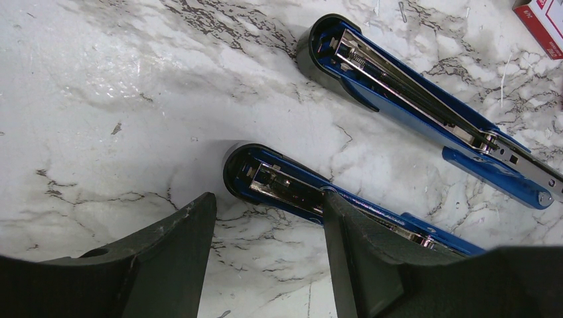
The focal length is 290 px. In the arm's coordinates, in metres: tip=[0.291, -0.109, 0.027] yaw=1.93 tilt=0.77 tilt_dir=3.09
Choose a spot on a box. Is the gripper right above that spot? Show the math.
Box: at (538, 16)
Spot straight below the gripper: (270, 198)
Error right in the picture ≈ 0.204 m
Error up in the picture ≈ 0.111 m
Picture right, in the arm's axes = (cos(yaw), sin(yaw)) = (cos(1.93), sin(1.93)) = (-0.352, 0.936)
Picture up, in the arm's axes = (-sin(yaw), cos(yaw)) = (-0.936, -0.352)
Move = error right × picture right + error up × picture up = 0.204 × (-0.352, 0.936) + 0.111 × (-0.936, -0.352) = (-0.176, 0.152) m
Goal = tip + move = (0.291, -0.109) + (-0.176, 0.152) = (0.115, 0.043) m
Distance to move = √((-0.176)² + 0.152²) = 0.233 m
Lined up (within 0.02 m)? 0.233 ≥ 0.02, so no
